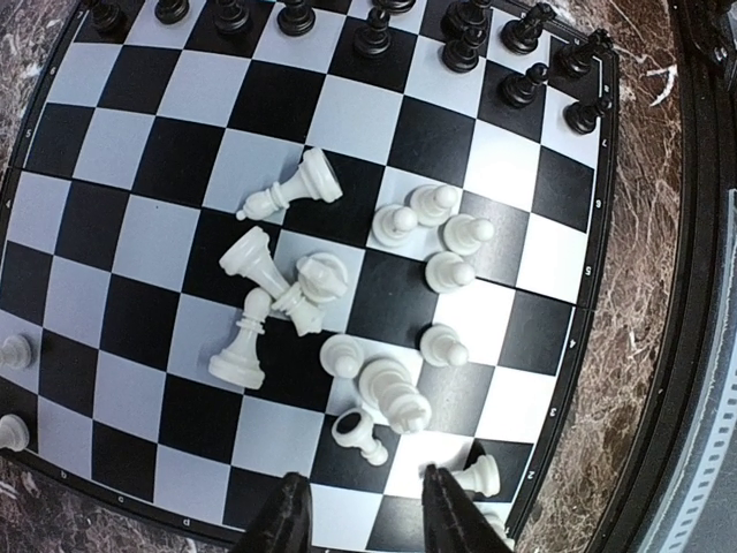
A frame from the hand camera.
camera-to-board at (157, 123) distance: 13.5 cm.
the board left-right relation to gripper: Left.
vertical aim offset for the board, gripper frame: Up 8.8 cm.
